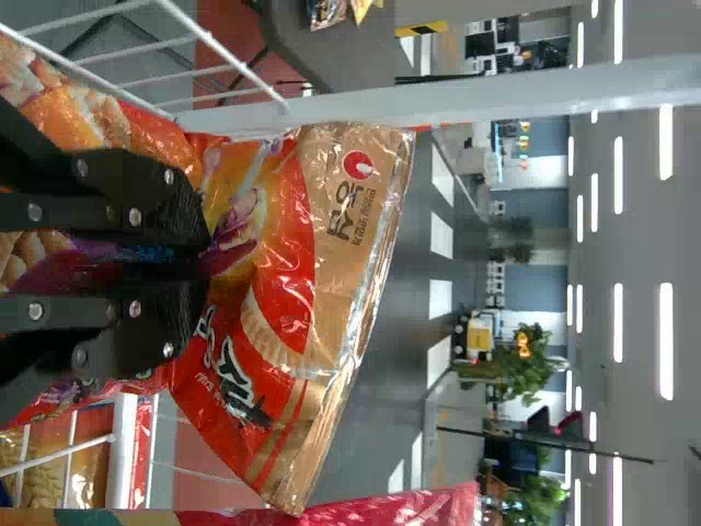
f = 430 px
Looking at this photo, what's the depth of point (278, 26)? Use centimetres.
77.6 cm
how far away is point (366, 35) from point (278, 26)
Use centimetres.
44.7 cm
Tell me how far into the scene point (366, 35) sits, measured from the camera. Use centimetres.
114.9 cm
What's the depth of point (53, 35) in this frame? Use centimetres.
114.9 cm
